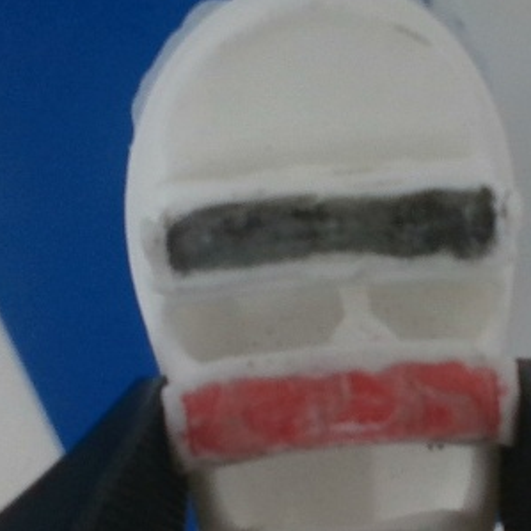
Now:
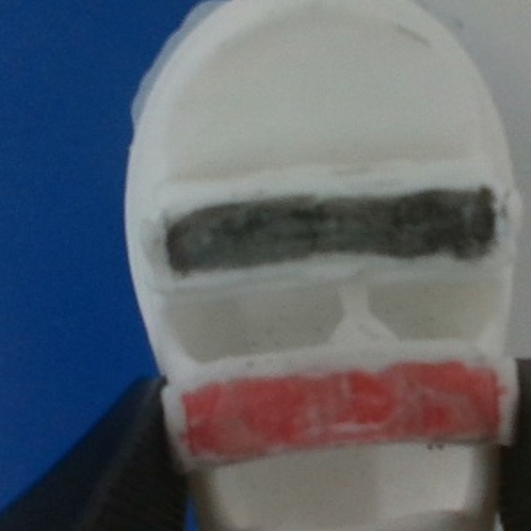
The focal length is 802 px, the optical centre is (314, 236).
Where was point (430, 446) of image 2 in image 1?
moved
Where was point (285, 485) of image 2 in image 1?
moved
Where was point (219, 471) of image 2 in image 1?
moved
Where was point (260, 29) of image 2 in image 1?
moved
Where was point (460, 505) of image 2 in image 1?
moved
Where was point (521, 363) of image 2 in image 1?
on the gripper
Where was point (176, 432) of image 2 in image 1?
on the gripper
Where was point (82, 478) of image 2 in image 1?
on the gripper
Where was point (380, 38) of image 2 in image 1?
moved
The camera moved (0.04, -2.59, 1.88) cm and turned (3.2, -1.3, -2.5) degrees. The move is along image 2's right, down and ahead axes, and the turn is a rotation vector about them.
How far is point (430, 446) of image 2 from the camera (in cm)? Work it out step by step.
Same point in image 1: it moved, so can't triangulate
Estimated depth ≈ 10.0 cm
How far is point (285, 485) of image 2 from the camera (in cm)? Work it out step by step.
Same point in image 1: it moved, so can't triangulate
Estimated depth ≈ 10.1 cm
